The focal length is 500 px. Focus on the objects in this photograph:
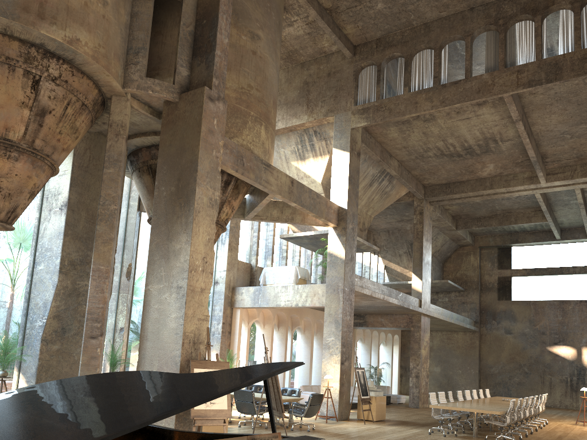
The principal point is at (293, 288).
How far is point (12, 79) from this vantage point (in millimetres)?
8011

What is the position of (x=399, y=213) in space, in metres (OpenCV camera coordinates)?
(5.01, -3.54, 23.88)

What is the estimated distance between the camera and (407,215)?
79.0ft

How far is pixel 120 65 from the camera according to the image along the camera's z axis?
9.06 meters

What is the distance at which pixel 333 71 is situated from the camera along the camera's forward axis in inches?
637

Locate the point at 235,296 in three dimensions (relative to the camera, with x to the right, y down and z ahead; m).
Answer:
(-2.02, 0.29, 17.51)

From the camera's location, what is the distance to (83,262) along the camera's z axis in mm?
10945

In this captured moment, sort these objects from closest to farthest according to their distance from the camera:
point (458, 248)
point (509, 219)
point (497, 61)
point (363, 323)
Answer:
point (497, 61), point (363, 323), point (509, 219), point (458, 248)

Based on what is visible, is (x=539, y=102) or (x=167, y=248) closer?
(x=167, y=248)

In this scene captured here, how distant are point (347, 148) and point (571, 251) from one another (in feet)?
151

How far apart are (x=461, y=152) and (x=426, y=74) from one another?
13.6ft

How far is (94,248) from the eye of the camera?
9.01 meters

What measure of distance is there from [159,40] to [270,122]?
3118 millimetres

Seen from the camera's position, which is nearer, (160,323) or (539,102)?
(160,323)

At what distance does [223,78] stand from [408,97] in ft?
22.9

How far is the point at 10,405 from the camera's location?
2035 mm

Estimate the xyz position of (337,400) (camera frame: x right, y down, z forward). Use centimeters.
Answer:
(126, 319, 1434)

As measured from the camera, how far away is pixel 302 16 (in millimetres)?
14683

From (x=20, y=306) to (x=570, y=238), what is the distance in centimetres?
4154

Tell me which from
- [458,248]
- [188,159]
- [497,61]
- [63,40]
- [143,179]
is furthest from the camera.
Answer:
[458,248]

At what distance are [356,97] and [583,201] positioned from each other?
37.6 feet

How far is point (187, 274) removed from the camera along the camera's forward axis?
28.6 feet
